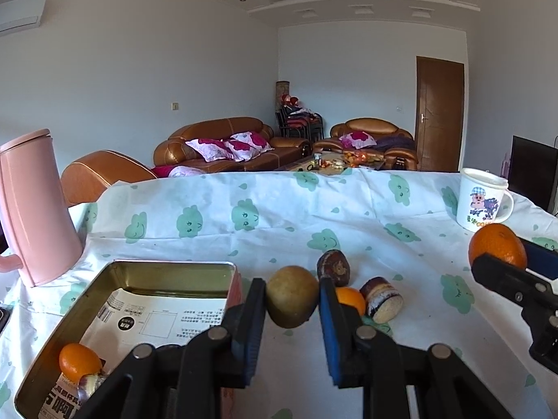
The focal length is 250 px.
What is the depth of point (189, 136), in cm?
248.1
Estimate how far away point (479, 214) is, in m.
0.338
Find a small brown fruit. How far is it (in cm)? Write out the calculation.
Position in the image: (293, 288)
Edges: (292, 266), (292, 328)
Span in the image = 328 - 266 = 62 px
Real span ≈ 2.8 cm
Depth = focal length × real span / span in the image = 250 × 2.8 / 62 = 11.3 cm
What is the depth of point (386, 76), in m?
3.534
